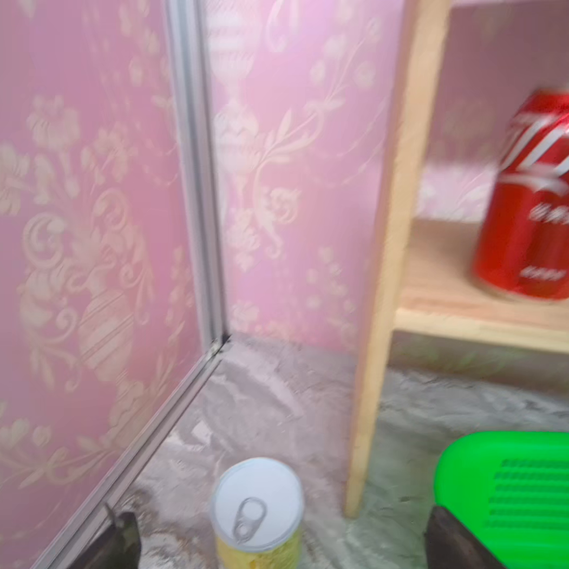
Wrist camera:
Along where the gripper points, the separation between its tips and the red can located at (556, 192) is 145 mm.
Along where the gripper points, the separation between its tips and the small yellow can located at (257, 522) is 122 mm.
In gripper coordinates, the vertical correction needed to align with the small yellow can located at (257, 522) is 170 mm down.
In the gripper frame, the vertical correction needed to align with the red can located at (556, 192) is 56 mm up.
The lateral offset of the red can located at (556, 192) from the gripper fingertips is 149 mm to the right.
